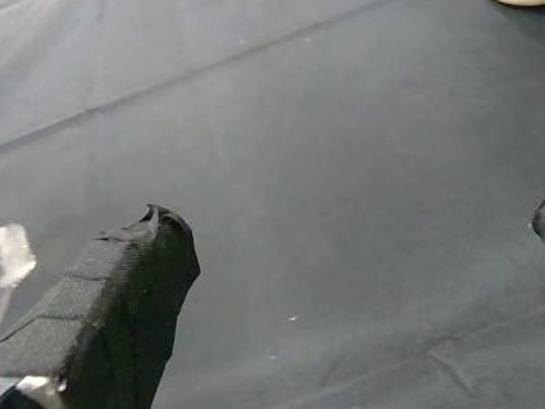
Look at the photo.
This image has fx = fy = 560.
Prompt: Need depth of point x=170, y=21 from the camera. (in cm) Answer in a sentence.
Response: The camera is separated from point x=170, y=21 by 37.0 cm.

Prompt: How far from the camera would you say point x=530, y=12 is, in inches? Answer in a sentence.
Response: The distance from the camera to point x=530, y=12 is 9.6 in.

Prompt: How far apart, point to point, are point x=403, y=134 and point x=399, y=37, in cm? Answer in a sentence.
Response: Point x=403, y=134 and point x=399, y=37 sit about 7.1 cm from each other.

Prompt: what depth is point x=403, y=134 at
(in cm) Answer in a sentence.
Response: The camera sees point x=403, y=134 at a depth of 22.7 cm.

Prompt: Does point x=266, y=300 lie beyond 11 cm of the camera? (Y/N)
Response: Y

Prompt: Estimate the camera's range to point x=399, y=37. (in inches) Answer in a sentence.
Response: Along the camera's viewing axis, point x=399, y=37 is 10.6 in out.

